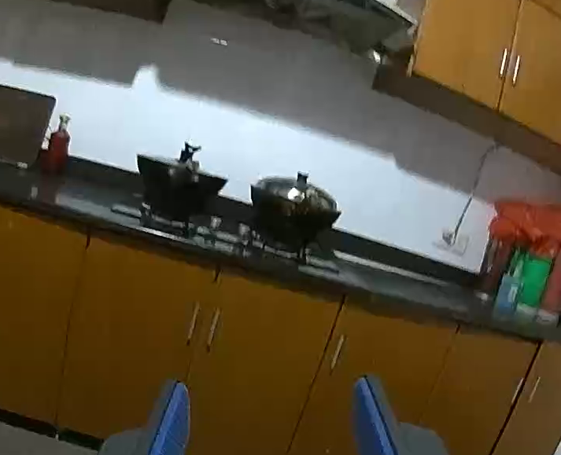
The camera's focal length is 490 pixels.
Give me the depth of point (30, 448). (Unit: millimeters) About 1269 mm.
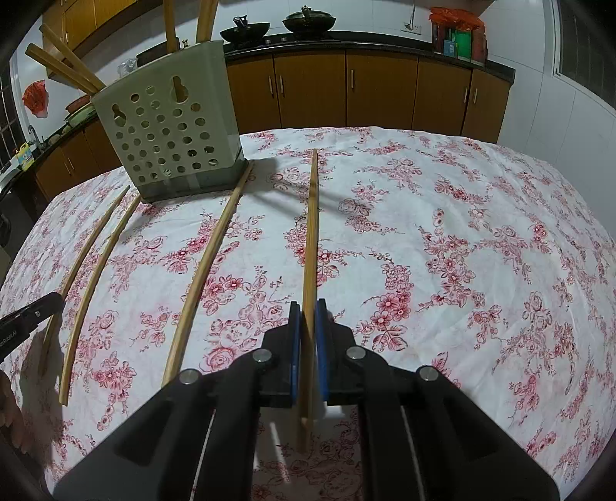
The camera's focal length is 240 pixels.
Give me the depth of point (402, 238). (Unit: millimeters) About 165 mm.
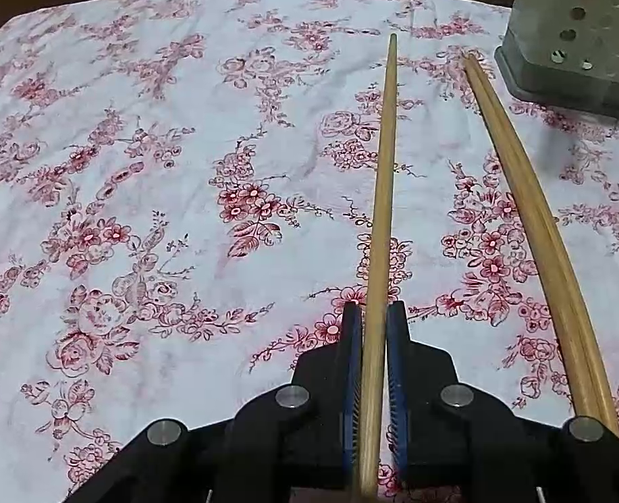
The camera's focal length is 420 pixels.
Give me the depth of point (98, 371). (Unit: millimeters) About 124 mm.
